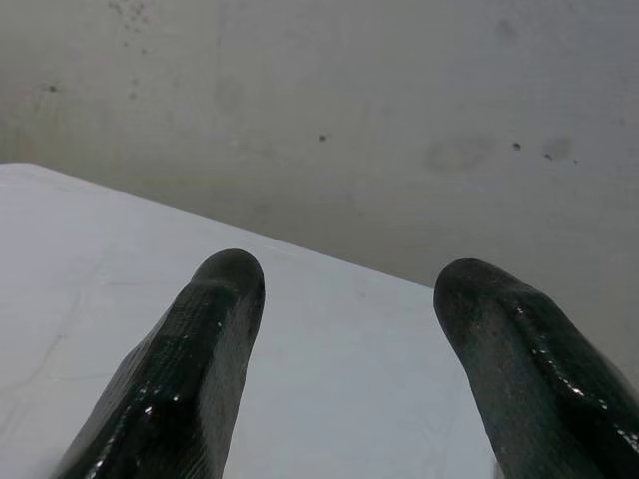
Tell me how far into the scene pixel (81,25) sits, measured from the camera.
78.9 cm
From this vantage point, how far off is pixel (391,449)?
21.8 cm
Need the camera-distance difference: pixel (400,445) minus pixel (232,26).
-35.6 cm
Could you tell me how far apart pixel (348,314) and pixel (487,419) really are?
27.3 cm
